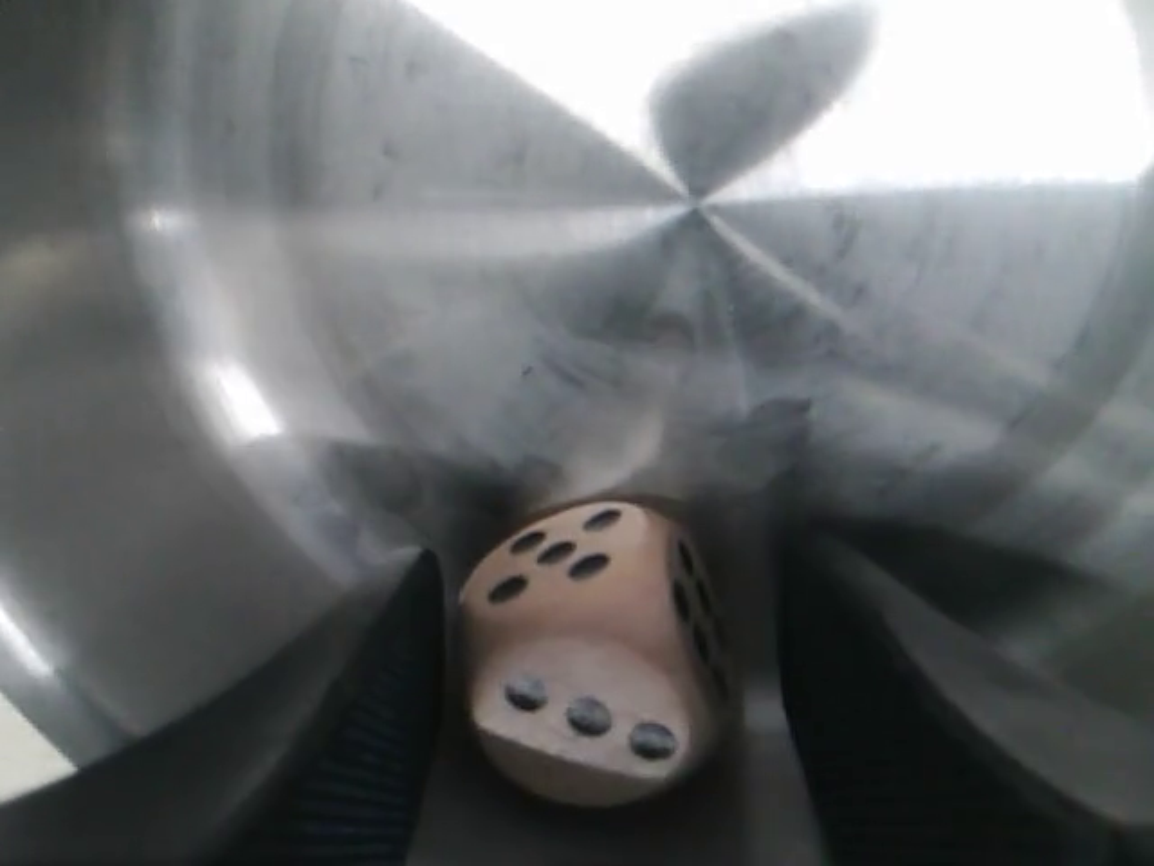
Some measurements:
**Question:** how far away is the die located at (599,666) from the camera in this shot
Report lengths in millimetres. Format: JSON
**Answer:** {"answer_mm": 102}

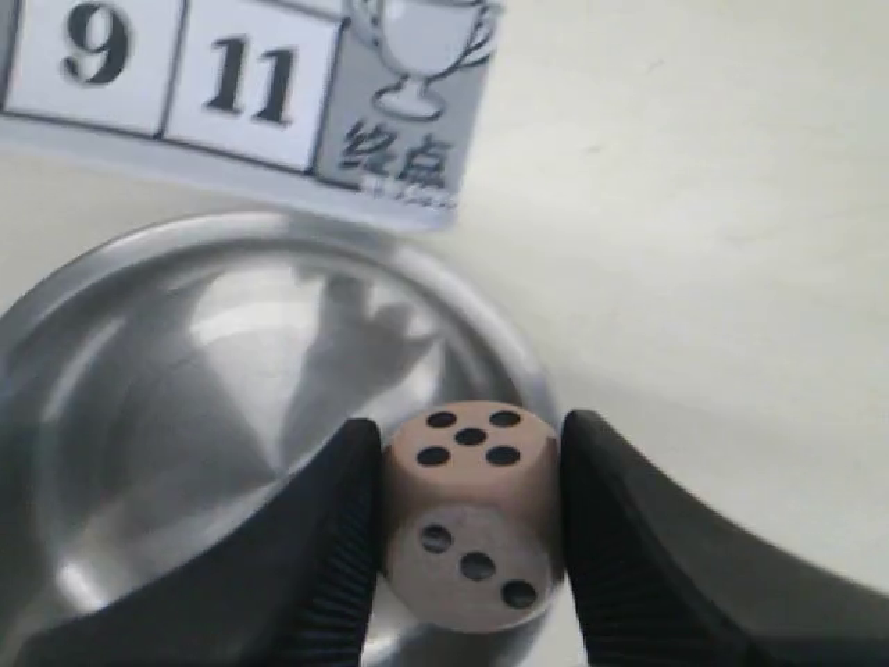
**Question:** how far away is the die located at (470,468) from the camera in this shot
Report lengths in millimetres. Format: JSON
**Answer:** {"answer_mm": 107}

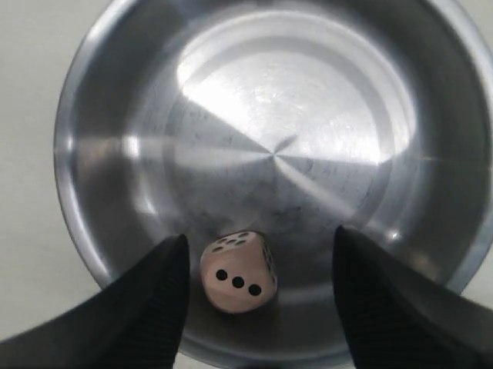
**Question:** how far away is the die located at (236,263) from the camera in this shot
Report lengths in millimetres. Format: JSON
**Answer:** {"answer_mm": 167}

